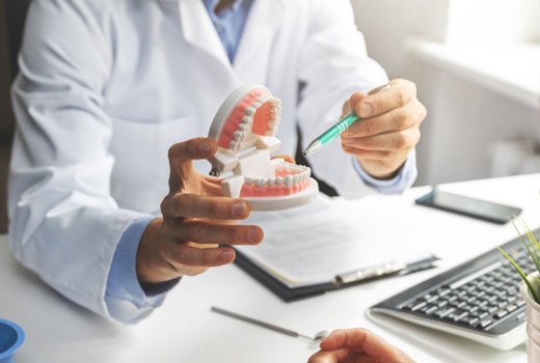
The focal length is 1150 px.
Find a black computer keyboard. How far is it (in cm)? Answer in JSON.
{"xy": [470, 299], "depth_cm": 135.9}
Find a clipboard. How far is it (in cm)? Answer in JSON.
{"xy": [331, 247], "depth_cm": 156.0}
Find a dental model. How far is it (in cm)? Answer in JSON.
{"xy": [255, 151], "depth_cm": 109.2}
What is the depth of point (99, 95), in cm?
163.6
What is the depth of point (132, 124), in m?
1.709
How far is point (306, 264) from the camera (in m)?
1.501
